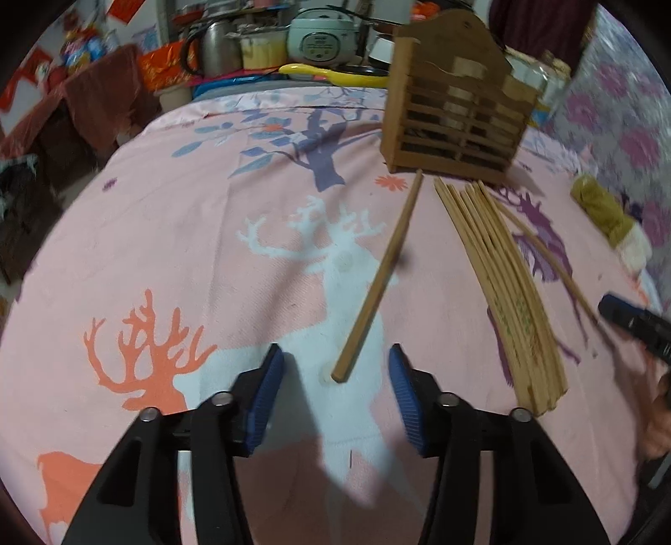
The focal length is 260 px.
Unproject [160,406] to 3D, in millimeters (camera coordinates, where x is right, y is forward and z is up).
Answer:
(-91, 99, -62)

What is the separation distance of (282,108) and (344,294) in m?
0.34

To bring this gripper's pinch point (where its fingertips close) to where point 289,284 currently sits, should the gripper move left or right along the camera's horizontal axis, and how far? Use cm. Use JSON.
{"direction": "left", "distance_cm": 2.8}

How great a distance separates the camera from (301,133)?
0.829ft

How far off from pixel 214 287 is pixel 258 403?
0.09 meters

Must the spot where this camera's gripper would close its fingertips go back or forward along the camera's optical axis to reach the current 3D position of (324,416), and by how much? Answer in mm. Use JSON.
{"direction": "back", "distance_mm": 21}

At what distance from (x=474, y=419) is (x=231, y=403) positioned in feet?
0.25

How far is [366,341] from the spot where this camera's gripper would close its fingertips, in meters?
0.02

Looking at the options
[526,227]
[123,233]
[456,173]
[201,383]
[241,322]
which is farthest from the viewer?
[456,173]

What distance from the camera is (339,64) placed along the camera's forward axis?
23.28 inches

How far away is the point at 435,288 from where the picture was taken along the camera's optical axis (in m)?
0.16

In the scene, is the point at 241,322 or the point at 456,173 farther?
the point at 456,173

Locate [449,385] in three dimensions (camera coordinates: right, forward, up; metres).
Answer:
(0.061, 0.122, -0.054)

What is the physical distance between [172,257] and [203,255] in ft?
0.08

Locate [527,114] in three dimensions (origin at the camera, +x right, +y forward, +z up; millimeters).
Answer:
(196, 164, 175)

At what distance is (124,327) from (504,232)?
30.4cm

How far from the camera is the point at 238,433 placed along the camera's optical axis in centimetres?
6.4

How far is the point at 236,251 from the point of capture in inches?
6.26

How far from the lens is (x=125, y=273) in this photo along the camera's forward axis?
14.2 centimetres

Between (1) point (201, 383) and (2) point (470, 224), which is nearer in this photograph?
(1) point (201, 383)

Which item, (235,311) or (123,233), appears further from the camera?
(123,233)

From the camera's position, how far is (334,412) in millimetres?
111

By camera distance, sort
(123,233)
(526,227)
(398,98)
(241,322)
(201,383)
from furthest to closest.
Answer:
(526,227), (398,98), (123,233), (241,322), (201,383)

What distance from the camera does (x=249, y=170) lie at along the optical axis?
20.9 centimetres

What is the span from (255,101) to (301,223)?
0.33 metres

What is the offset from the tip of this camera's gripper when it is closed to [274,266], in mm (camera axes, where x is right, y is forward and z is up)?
(-38, 24, 46)

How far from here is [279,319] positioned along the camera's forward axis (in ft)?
0.45
